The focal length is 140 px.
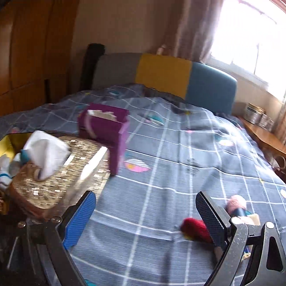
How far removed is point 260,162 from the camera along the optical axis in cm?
49.5

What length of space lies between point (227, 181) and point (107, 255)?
37.1cm

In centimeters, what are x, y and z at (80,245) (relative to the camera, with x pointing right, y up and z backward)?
(-10.5, -16.7, -15.8)

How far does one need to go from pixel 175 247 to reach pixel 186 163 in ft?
0.826

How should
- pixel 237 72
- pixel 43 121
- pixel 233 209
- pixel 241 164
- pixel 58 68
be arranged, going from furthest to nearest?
pixel 58 68, pixel 237 72, pixel 43 121, pixel 241 164, pixel 233 209

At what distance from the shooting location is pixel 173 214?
0.797 ft

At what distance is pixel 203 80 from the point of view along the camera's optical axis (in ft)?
2.688

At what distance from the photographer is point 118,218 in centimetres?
22.0

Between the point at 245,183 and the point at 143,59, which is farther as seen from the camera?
the point at 143,59

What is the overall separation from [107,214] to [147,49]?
126.7cm

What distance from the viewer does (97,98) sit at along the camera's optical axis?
27.78 inches

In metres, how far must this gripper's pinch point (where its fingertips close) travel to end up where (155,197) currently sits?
0.168

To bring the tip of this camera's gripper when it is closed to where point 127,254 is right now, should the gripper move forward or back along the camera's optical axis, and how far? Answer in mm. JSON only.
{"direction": "forward", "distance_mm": 38}

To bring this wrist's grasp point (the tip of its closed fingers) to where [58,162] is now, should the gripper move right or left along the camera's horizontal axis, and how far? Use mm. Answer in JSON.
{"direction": "left", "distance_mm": 126}

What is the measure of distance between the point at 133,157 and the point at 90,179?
197 mm

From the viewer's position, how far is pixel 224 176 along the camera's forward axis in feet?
1.169

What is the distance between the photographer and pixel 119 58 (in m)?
0.915

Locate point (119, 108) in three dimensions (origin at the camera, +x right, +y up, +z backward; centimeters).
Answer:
(-5.1, 7.2, -27.6)

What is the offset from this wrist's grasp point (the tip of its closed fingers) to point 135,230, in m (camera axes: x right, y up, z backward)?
(-0.019, -0.109, -0.080)

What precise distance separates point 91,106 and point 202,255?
0.378 meters

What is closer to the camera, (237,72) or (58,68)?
(237,72)

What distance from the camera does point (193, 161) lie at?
0.399 m

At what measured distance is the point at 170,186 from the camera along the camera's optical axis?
1.006 feet

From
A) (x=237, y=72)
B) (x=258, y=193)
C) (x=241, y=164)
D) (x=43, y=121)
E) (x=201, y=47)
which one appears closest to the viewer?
(x=258, y=193)

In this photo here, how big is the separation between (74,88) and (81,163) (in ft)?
4.926

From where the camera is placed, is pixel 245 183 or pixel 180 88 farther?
pixel 180 88

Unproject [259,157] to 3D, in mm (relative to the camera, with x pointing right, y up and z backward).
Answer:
(700, -72, -582)
